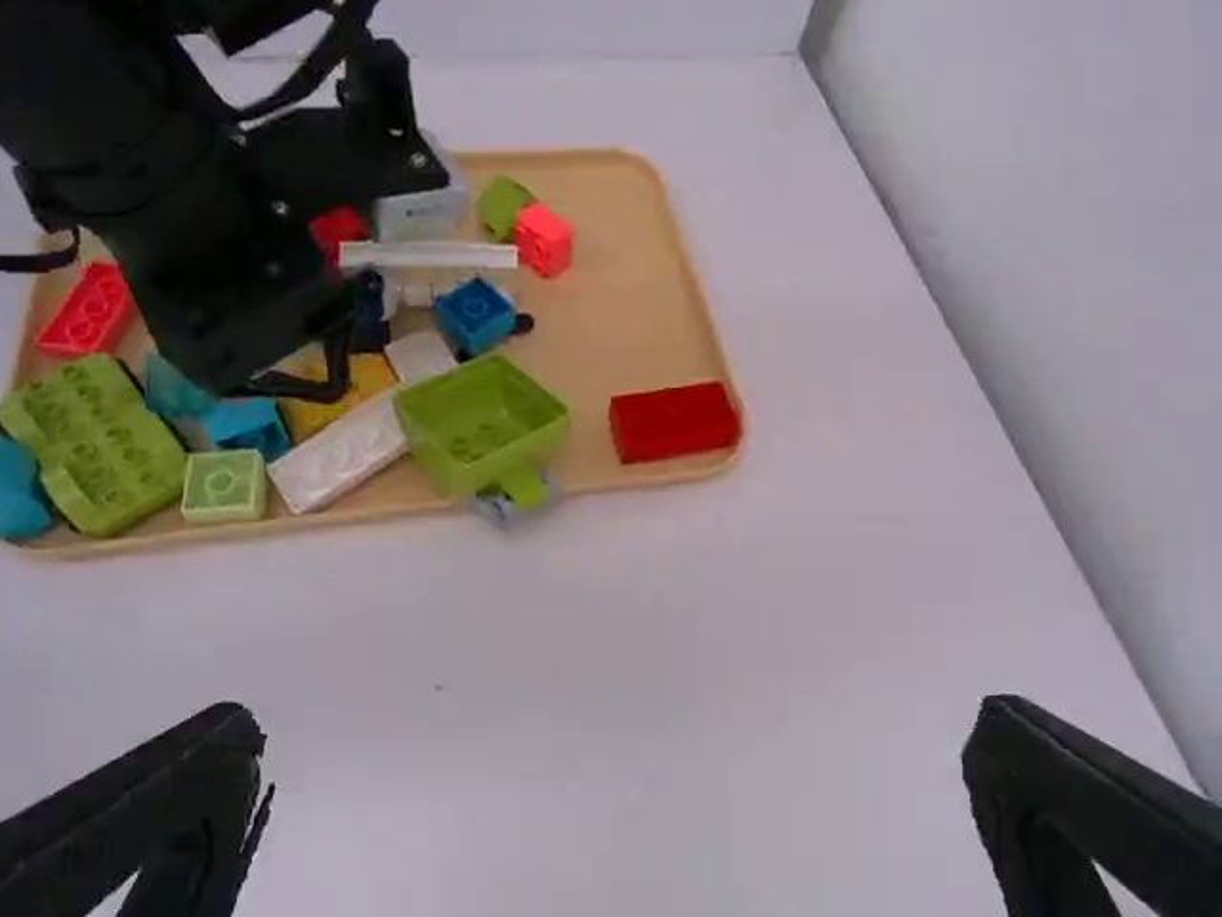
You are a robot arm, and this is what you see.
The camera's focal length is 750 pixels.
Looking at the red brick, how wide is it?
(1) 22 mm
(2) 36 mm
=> (2)
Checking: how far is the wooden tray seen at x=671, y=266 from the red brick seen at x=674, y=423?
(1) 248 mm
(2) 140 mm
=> (2)
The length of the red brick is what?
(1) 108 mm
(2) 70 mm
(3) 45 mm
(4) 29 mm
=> (2)
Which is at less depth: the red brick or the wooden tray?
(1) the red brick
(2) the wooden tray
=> (1)
